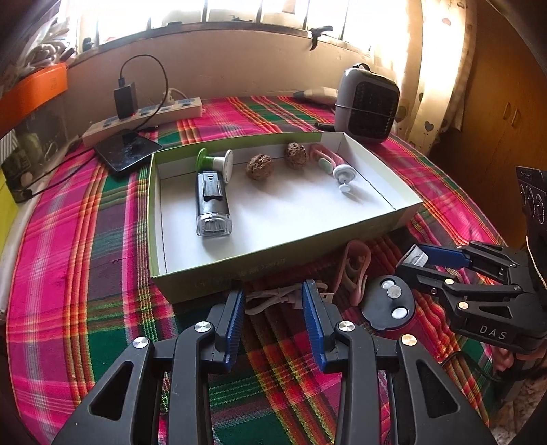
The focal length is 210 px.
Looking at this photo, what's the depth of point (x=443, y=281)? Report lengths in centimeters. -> Point (x=443, y=281) is at a depth of 10.8 centimeters.
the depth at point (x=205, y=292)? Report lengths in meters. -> The distance from the camera to point (x=205, y=292) is 0.128 meters.
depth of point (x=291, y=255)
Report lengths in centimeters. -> Looking through the camera, point (x=291, y=255) is about 13.6 centimeters away.
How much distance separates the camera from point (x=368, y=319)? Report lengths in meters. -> The range from the camera to point (x=368, y=319) is 0.126 meters.
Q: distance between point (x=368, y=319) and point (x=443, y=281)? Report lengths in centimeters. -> Straight-line distance, point (x=368, y=319) to point (x=443, y=281): 6.1 centimeters.
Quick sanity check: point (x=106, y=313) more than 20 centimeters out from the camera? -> no
